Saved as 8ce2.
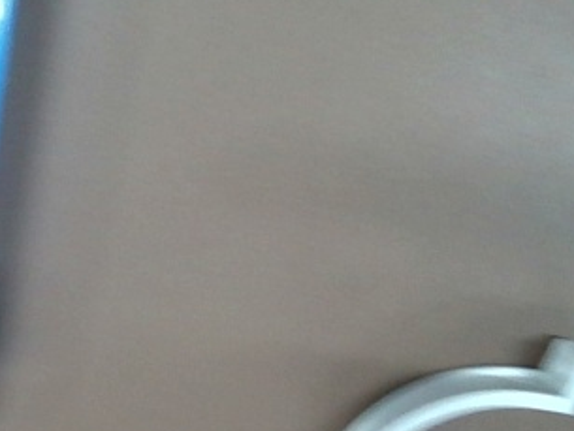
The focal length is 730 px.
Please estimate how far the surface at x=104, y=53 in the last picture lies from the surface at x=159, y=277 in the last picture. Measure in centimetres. About 9.5 centimeters, straight-line.
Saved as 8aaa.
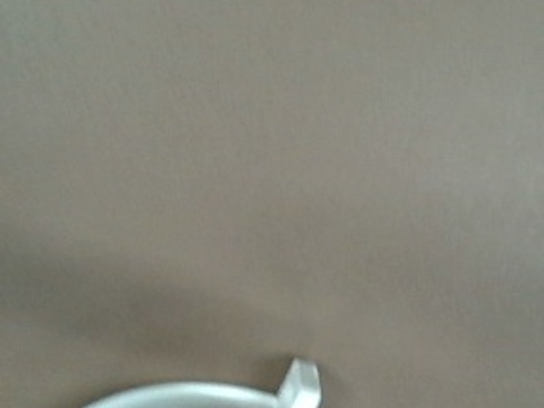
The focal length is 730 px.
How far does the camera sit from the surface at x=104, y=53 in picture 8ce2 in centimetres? 29.7 centimeters.
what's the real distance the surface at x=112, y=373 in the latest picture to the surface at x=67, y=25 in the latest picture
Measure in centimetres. About 11.8 centimeters apart.
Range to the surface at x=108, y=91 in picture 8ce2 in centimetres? That's 30.0 centimeters.
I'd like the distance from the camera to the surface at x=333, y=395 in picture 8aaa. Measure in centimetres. Maybe 26.2 centimeters.
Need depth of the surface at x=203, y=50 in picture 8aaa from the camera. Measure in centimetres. Maybe 24.6 centimeters.
